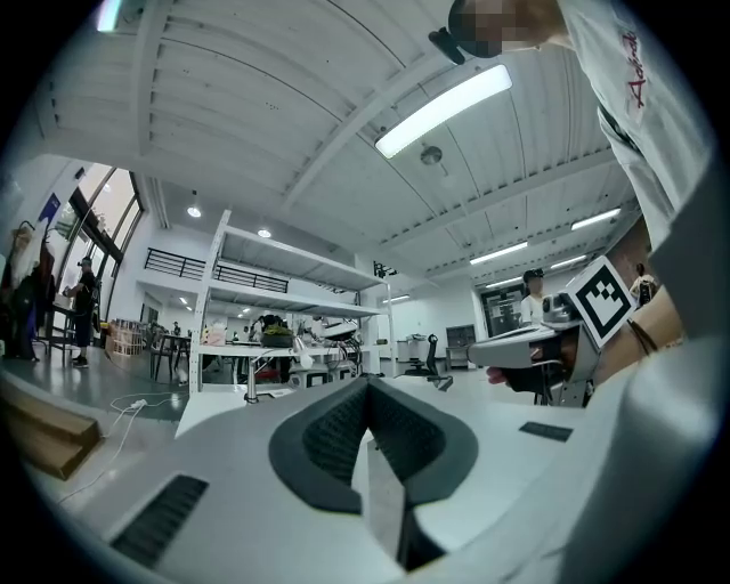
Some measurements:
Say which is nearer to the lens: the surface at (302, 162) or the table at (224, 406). The table at (224, 406) sits closer.
